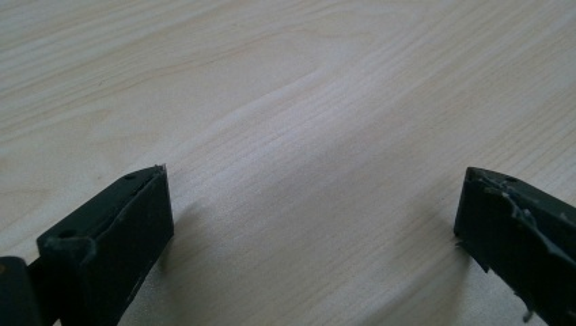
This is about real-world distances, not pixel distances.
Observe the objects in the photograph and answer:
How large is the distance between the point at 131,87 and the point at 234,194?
0.188 feet

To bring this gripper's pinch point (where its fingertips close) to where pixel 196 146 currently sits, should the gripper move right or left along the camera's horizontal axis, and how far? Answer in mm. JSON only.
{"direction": "left", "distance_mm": 40}

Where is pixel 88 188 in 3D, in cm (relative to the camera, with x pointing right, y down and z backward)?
(-6.1, 0.8, -9.0)

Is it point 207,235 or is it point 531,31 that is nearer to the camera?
point 207,235

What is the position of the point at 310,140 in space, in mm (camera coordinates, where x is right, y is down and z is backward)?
(8, -8, -103)

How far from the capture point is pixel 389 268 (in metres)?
0.084

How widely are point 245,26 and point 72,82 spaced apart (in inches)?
2.71

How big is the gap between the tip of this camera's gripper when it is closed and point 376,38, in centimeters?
6.7

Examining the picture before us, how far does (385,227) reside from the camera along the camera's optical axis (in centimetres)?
8.9

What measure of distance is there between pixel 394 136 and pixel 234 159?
56mm

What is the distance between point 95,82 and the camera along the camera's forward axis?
0.352ft

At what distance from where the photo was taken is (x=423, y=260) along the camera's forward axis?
0.084m

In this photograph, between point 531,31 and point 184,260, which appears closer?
point 184,260

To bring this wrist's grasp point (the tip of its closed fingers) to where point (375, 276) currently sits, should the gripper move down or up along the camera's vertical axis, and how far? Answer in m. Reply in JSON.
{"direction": "down", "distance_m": 0.024}

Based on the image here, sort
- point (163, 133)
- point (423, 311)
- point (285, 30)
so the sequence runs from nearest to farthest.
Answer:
point (423, 311)
point (163, 133)
point (285, 30)

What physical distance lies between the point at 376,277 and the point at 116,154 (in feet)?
0.291

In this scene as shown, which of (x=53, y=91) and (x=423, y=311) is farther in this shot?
(x=53, y=91)

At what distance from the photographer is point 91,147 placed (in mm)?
96

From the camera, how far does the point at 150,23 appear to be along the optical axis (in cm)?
12.1

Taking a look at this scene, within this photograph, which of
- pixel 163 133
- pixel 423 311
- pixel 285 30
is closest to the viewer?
pixel 423 311

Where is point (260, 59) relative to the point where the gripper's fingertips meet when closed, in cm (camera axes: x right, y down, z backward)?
(-2.1, -4.9, -0.3)

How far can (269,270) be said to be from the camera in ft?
0.270

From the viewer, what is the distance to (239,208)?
90 millimetres

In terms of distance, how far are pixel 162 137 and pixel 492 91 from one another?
0.124m

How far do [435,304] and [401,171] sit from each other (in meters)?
0.040

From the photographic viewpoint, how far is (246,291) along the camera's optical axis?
7.9 centimetres

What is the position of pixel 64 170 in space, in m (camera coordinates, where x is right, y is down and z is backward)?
(-0.070, 0.002, -0.092)
